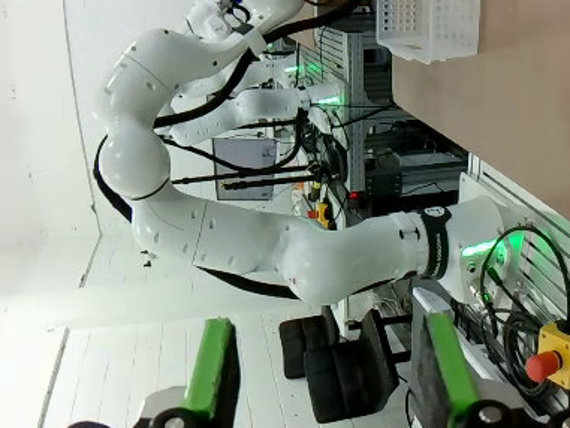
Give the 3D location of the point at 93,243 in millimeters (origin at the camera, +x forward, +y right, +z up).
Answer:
(4572, -1688, -260)

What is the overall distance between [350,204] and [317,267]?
1267 mm

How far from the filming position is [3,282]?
13.169 feet

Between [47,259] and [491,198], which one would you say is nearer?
[491,198]

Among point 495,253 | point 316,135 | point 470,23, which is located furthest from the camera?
point 316,135

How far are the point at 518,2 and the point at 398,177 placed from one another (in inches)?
60.88

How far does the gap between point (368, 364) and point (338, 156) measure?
1.21 metres

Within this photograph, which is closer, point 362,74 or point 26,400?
point 362,74

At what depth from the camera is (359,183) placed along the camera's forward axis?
2.02 meters

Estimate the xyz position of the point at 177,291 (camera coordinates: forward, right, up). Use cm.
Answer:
(400.5, -81.3, -58.1)

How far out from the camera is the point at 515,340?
2.795 feet

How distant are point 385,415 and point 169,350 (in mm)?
1473

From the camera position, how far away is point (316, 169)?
2.27 meters

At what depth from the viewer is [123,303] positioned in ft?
12.67

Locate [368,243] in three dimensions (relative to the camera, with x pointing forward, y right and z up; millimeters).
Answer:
(848, 132, -46)

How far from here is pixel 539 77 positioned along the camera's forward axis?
53.3cm

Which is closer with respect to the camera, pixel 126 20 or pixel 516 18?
pixel 516 18

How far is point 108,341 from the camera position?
348.0 cm

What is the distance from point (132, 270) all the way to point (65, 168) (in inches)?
40.07

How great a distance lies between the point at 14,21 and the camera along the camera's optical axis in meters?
3.62

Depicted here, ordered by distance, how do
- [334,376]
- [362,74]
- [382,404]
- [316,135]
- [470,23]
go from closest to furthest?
[470,23], [362,74], [316,135], [382,404], [334,376]

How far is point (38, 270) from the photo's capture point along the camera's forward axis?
4.19 metres

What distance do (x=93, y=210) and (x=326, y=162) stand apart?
113.75 inches
